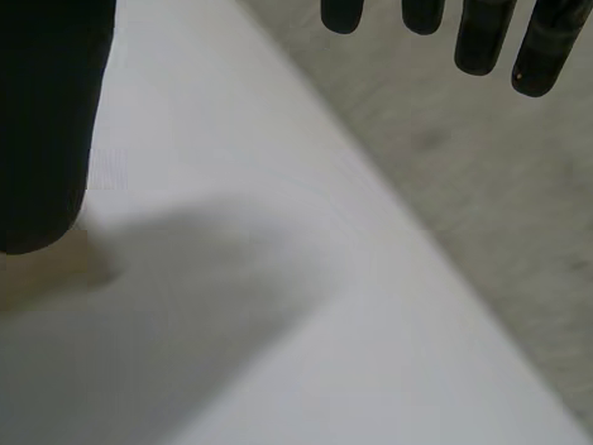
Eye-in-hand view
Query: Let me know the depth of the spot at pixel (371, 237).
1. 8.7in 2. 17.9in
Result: 2. 17.9in
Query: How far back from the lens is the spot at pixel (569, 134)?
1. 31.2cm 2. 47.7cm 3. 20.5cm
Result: 2. 47.7cm
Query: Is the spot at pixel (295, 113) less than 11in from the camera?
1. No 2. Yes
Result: 1. No
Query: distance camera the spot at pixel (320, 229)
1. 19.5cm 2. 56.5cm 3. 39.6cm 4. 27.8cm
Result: 3. 39.6cm
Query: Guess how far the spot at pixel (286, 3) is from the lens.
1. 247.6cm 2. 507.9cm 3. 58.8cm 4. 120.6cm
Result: 3. 58.8cm
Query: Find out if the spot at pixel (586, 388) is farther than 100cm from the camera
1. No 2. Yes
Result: 1. No
